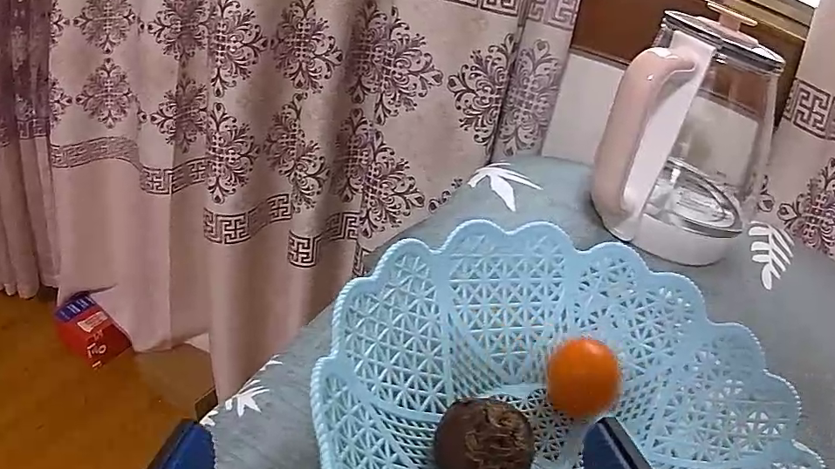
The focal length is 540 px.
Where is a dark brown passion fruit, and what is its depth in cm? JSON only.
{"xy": [483, 447], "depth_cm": 19.3}
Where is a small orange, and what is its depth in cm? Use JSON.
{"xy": [584, 377], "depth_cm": 22.0}
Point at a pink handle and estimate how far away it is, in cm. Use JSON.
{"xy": [624, 143], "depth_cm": 33.7}
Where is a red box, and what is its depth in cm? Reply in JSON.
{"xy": [92, 329], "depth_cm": 111.8}
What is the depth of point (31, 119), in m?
1.009
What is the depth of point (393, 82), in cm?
63.1
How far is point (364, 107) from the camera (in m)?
0.683
